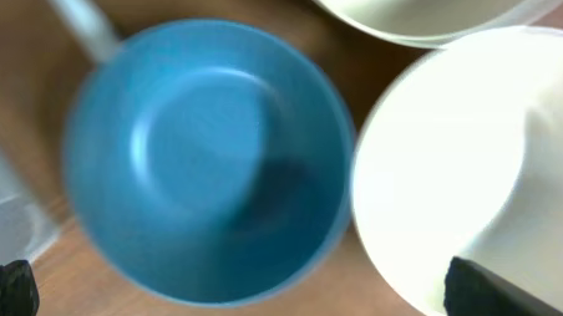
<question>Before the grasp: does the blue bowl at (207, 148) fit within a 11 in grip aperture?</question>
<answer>Yes.</answer>
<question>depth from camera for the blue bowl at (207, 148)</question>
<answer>I'd say 295 mm.</answer>
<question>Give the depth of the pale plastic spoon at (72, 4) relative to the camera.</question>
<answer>294 mm, roughly.</answer>
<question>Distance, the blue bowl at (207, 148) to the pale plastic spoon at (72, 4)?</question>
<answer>Just about 144 mm.</answer>
